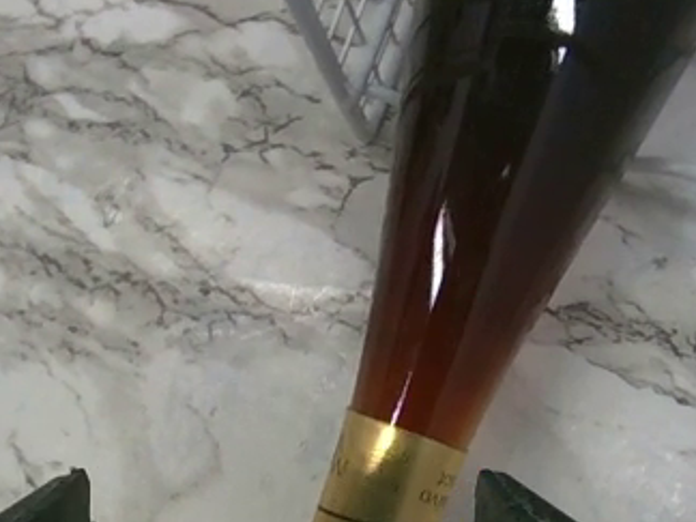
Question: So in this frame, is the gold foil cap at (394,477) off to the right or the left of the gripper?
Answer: right

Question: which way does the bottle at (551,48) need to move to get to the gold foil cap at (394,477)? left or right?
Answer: left

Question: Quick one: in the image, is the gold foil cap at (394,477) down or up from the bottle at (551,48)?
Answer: down

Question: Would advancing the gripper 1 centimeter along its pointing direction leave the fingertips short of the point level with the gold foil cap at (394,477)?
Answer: yes

